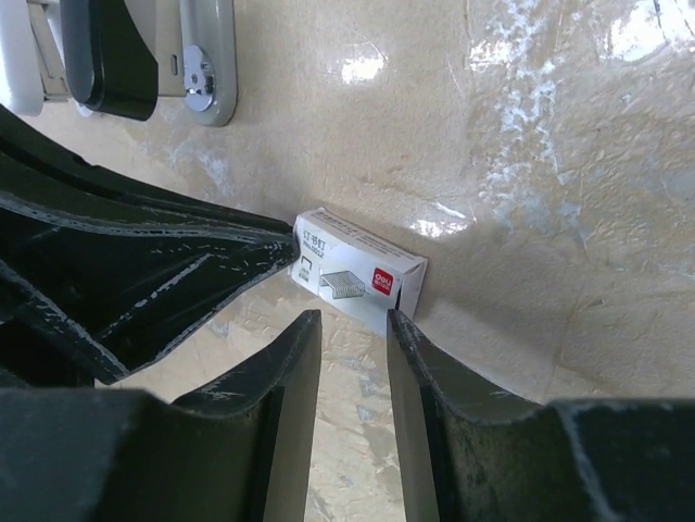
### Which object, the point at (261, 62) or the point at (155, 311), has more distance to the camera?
The point at (261, 62)

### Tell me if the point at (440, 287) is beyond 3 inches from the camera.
Yes

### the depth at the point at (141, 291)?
5.9 inches

